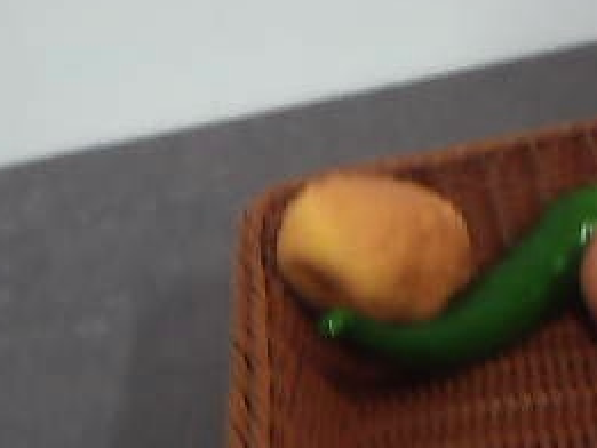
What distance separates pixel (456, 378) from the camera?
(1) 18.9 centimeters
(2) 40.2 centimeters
2
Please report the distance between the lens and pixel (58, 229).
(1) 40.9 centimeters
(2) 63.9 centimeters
2
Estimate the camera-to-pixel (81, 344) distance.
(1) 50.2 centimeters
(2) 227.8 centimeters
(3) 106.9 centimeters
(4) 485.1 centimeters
1
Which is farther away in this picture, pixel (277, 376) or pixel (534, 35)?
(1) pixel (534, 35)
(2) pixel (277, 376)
1
